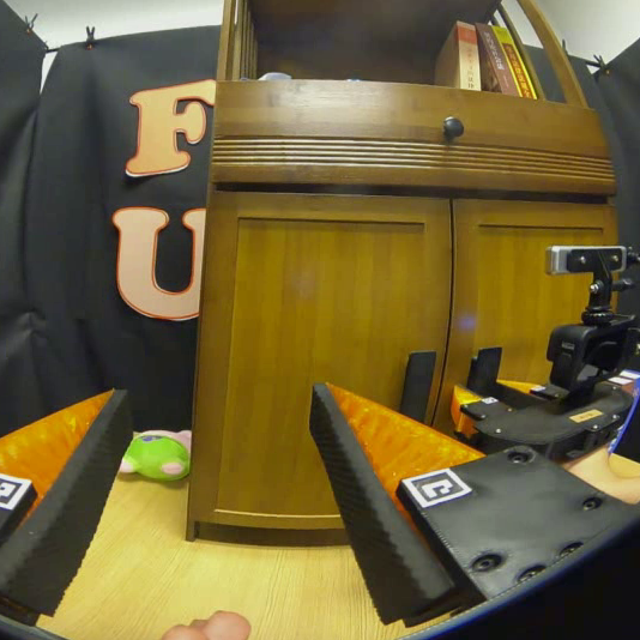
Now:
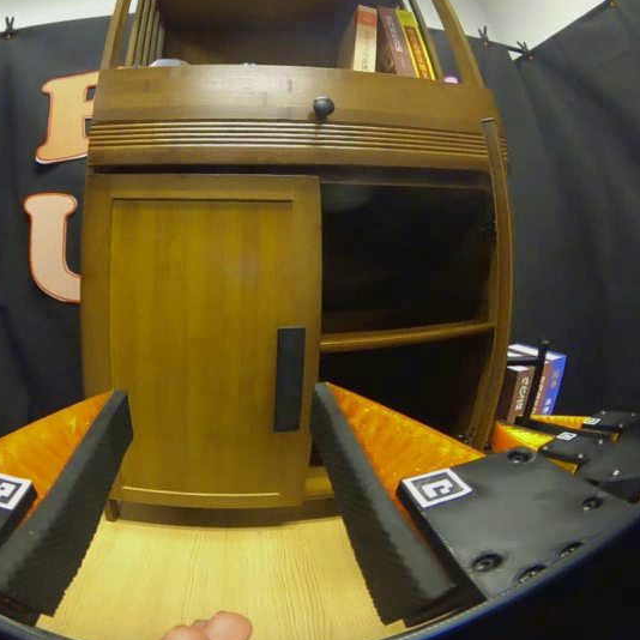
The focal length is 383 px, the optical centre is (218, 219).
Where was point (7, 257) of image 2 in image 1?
[92, 270]
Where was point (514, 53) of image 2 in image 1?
[592, 67]
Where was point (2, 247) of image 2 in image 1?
[87, 260]
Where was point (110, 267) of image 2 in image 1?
[234, 289]
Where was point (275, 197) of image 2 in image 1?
[406, 219]
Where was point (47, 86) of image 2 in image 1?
[135, 98]
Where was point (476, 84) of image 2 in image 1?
[581, 104]
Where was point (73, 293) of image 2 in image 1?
[166, 310]
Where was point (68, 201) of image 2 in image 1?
[161, 217]
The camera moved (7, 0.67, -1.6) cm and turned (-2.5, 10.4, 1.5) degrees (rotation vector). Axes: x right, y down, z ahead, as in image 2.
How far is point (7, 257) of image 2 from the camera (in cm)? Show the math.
Match in image 1: (92, 270)
Lens distortion: too large to triangulate
Depth ≈ 97.6 cm
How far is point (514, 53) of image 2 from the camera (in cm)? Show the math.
Match in image 1: (592, 67)
Lens distortion: too large to triangulate
Depth ≈ 103.3 cm
